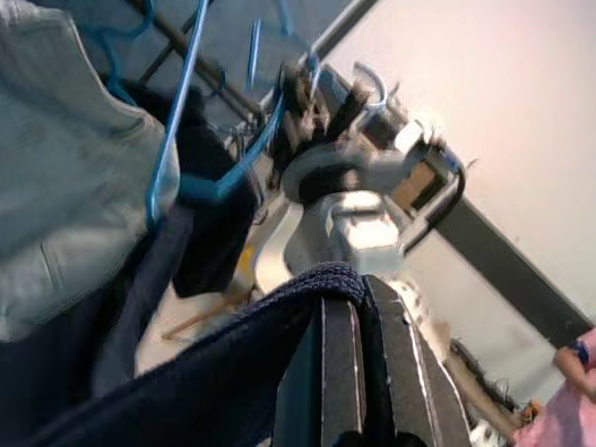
**Question:** I want to know how far point <594, 390> is from the navy cloth at <186, 417>.
**Answer:** 121.1 cm.

**Question:** I want to know how far point <310, 338> is from point <296, 383>.
**Answer:** 0.9 cm.

**Question:** I want to know how far point <339, 355> is from point <238, 367>.
**Answer:** 3.5 cm.

